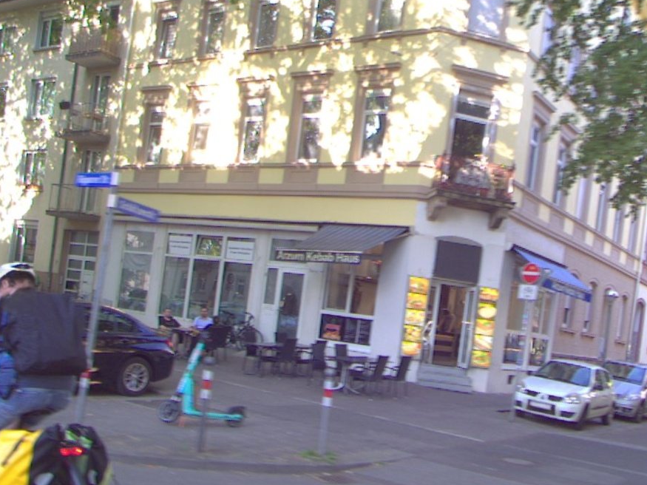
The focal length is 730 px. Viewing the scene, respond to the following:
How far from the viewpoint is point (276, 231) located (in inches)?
899

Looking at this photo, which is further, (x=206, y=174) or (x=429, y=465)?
(x=206, y=174)

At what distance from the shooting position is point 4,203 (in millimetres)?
32519

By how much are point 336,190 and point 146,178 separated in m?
8.63

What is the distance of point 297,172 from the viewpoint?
22593 millimetres

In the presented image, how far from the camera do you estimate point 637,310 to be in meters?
32.4

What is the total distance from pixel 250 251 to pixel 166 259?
3.90m

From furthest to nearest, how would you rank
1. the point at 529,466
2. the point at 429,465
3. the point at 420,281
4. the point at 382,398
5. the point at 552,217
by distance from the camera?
the point at 552,217 > the point at 420,281 > the point at 382,398 > the point at 529,466 > the point at 429,465

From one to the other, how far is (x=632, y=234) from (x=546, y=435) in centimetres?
2009

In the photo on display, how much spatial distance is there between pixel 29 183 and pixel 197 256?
35.0 feet

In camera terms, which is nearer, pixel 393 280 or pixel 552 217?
pixel 393 280

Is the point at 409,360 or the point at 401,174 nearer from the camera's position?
the point at 409,360

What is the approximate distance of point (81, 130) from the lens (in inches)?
1163

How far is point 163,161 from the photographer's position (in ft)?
87.2

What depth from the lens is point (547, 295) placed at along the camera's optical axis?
77.2 feet

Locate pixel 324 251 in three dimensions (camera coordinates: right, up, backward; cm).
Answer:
(5, -23, -1879)

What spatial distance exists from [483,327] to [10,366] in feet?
55.8

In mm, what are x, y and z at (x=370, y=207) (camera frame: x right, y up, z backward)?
(1359, 947, -20751)

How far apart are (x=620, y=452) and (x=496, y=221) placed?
8687mm

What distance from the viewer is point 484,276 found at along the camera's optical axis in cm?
1991

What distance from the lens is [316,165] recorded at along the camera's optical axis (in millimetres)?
22087

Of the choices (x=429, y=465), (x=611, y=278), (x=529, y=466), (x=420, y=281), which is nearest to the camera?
(x=429, y=465)

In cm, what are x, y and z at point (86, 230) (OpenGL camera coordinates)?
(-875, 36, -2884)
